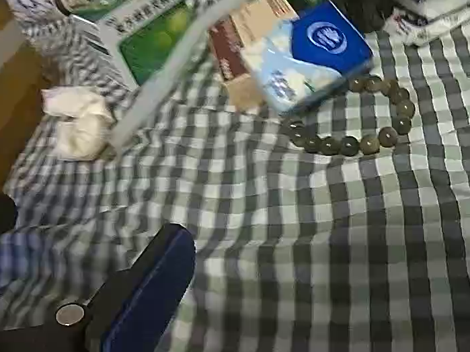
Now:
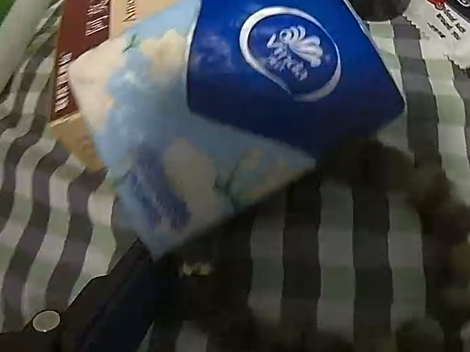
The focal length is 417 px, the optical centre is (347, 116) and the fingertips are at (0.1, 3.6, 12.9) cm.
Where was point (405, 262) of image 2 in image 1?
[382, 114]
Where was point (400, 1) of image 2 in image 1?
[378, 22]
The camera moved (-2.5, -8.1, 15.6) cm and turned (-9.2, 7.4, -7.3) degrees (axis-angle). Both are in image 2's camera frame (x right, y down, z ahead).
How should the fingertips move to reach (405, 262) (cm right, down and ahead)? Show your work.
In image 1: (382, 114)
Lens distortion: small
Corrected for the turn = (382, 114) rotated by (9.2, -7.4, 7.3) degrees = (332, 48)
Parallax in y = 48 - 262 = -214 px
Pixels from centre = 48 - 116 = -68 px
Depth = (focal length * move down - pixels from centre * move ahead) / parallax = (417 * (-8.1) - (-68) * 15.6) / (-214) = (-3377.7 - (-1060.8)) / (-214) = -2316.9 / (-214) = 10.8 cm
Right of the camera: about 1.6 cm
Down from the camera: about 4.0 cm
From the fingertips = (right, down, depth) - fingertips = (1.6, 4.0, 10.8) - (0.1, 3.6, 12.9) = (1.5, 0.4, -2.1) cm
Between the fingers? yes
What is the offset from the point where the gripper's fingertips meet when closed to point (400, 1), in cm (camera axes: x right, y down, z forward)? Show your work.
In image 1: (378, 22)
Lens distortion: small
Corrected for the turn = (378, 22) rotated by (9.2, -7.4, 7.3) degrees = (341, -50)
Parallax in x = 341 - 400 = -59 px
Pixels from centre = 341 - 347 = -6 px
Depth = (focal length * move right - pixels from centre * move ahead) / parallax = (417 * (-2.5) - (-6) * 15.6) / (-59) = (-1042.5 - (-93.6)) / (-59) = -948.9 / (-59) = 16.1 cm
Right of the camera: about 2.1 cm
Down from the camera: about -4.6 cm
From the fingertips = (right, down, depth) - fingertips = (2.1, -4.6, 16.1) - (0.1, 3.6, 12.9) = (2.0, -8.2, 3.2) cm
Between the fingers? no
